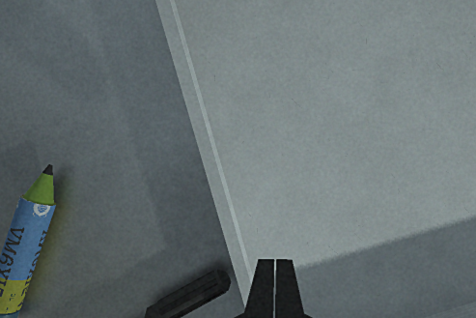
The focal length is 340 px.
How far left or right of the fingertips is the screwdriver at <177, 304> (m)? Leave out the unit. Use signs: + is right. -0.052
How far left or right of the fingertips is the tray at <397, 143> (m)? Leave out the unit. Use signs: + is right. +0.069
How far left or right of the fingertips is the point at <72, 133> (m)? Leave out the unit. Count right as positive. -0.105
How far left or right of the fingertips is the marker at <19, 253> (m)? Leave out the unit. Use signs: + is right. -0.125
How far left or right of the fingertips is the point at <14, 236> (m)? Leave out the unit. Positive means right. -0.126
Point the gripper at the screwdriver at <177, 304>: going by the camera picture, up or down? down
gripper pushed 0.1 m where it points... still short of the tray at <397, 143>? no
